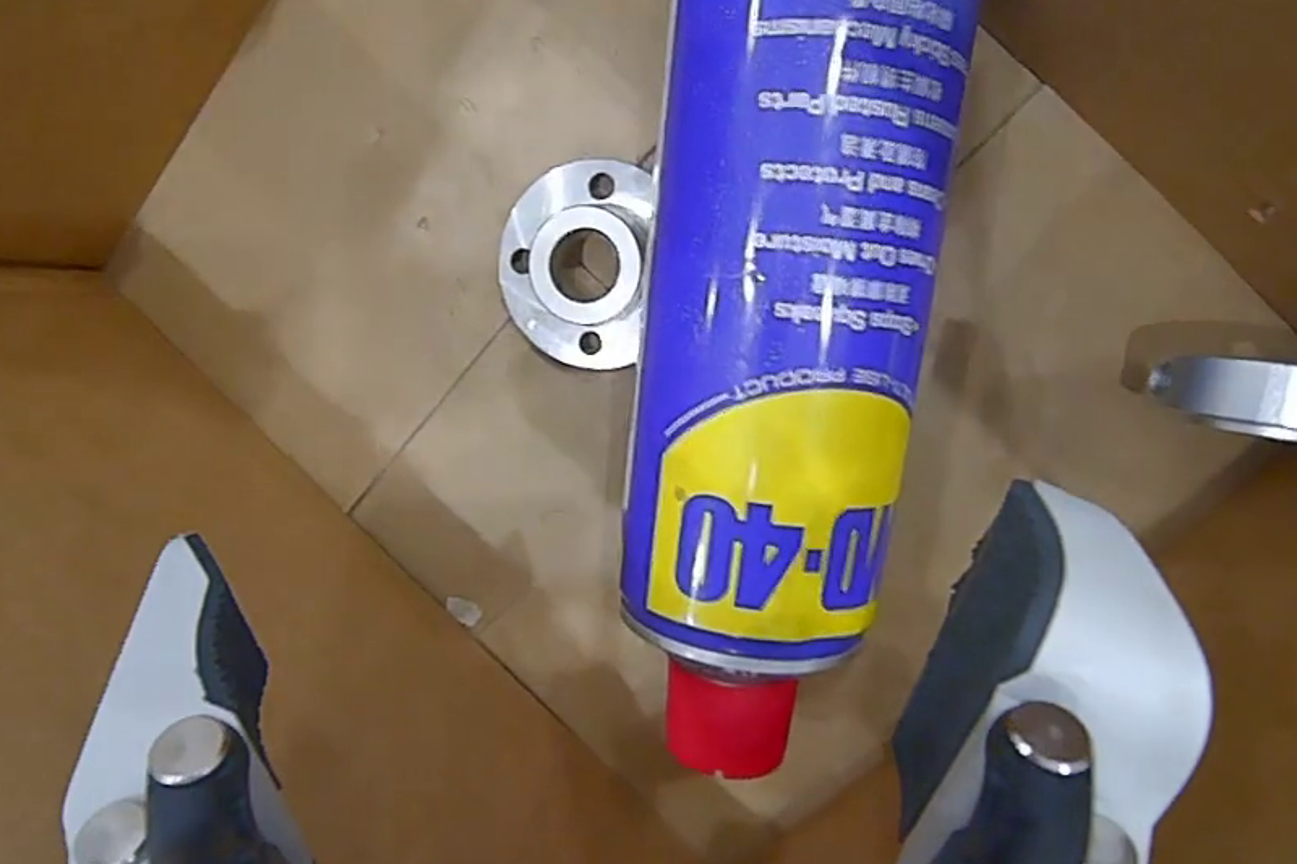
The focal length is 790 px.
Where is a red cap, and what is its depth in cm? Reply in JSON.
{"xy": [733, 727], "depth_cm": 19.1}
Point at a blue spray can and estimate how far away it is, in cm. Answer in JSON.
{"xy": [816, 252], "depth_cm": 15.4}
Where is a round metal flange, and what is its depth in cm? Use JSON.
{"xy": [571, 258], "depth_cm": 22.2}
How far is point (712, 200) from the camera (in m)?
0.159
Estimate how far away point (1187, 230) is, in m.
0.195
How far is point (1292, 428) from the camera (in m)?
0.161
